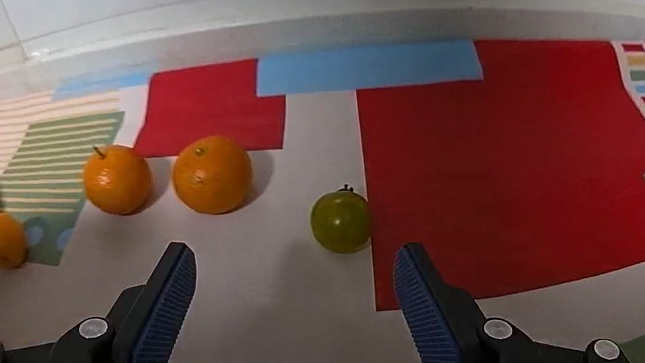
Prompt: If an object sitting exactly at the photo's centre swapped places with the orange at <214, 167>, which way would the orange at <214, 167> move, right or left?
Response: Right.

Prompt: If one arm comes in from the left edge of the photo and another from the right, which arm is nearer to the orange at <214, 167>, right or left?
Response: Left.

